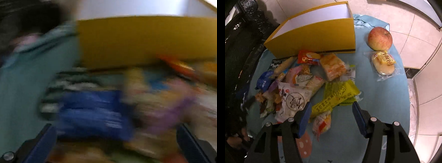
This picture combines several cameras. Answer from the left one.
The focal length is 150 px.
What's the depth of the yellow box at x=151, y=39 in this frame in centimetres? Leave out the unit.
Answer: 26.1
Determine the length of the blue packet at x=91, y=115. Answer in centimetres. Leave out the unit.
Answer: 9.6
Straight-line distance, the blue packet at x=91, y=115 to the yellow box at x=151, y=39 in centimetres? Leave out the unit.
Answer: 16.9
